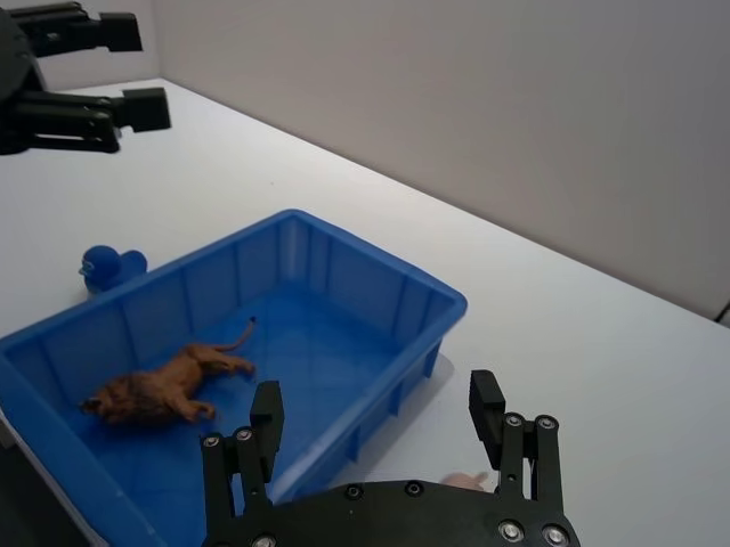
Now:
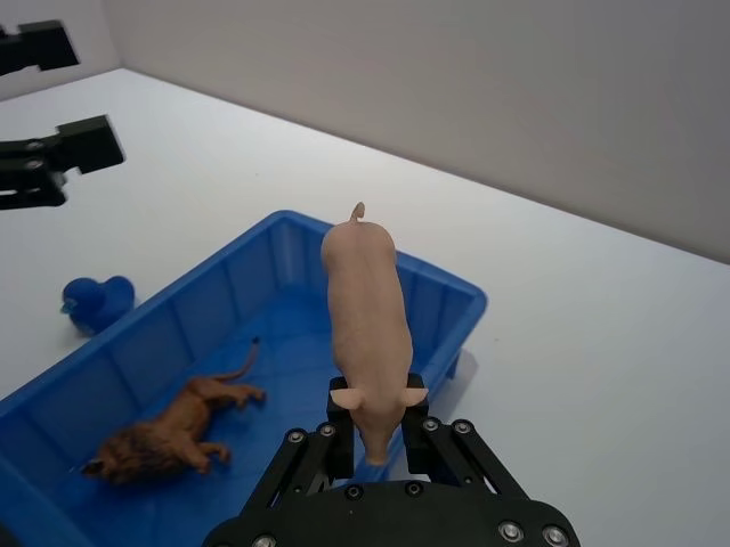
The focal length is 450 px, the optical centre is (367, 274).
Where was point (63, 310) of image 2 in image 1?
[80, 272]
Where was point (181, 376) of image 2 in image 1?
[180, 344]
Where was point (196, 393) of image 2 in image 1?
[193, 356]
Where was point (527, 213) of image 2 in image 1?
[518, 247]
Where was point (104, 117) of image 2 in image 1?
[162, 89]
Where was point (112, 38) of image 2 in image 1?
[155, 49]
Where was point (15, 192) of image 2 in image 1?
[81, 138]
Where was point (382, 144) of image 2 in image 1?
[391, 171]
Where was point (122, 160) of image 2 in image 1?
[169, 126]
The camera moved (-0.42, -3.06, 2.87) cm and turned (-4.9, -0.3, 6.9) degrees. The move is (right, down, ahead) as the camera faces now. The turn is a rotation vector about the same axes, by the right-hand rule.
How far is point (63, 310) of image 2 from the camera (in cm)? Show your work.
Same point in image 1: (80, 272)
Lens distortion: small
Corrected for the turn = (80, 272) rotated by (4.9, 0.3, -6.9) degrees = (83, 268)
Disparity in y = 268 − 310 = -42 px
Pixels from centre = 268 − 274 = -6 px
Depth = (focal length × move down − pixels from centre × move ahead) ÷ disparity = (450 × (-3.06) − (-6) × 2.87) ÷ (-42) = (-1377 − (-17.22)) ÷ (-42) = -1359.78 ÷ (-42) = 32.4 cm
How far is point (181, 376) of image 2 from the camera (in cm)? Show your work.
Same point in image 1: (180, 344)
Lens distortion: small
Corrected for the turn = (180, 344) rotated by (4.9, 0.3, -6.9) degrees = (192, 326)
Disparity in y = 326 − 376 = -50 px
Pixels from centre = 326 − 274 = 52 px
Depth = (focal length × move down − pixels from centre × move ahead) ÷ disparity = (450 × (-3.06) − 52 × 2.87) ÷ (-50) = (-1377 − 149.24) ÷ (-50) = -1526.24 ÷ (-50) = 30.5 cm
